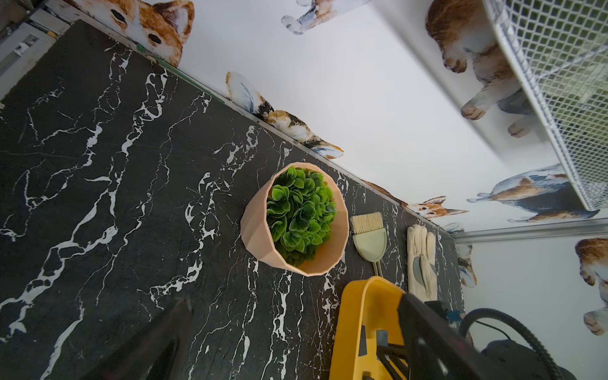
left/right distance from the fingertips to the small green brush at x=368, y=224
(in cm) 16.9cm to the right, more or less.
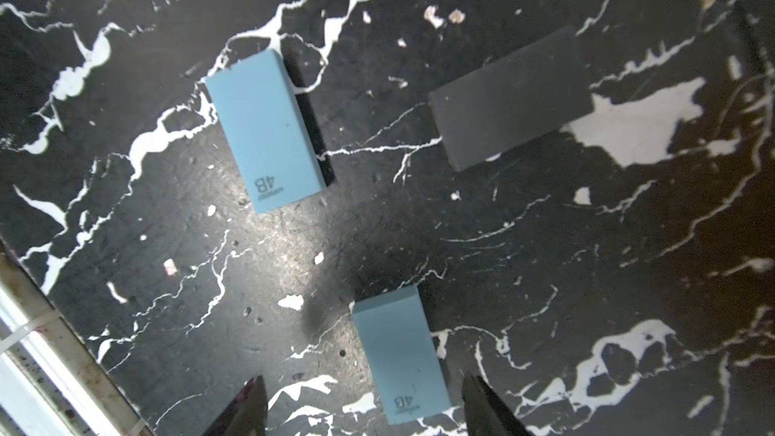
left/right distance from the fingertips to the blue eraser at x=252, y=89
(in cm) 3.7cm to the left, more or less.
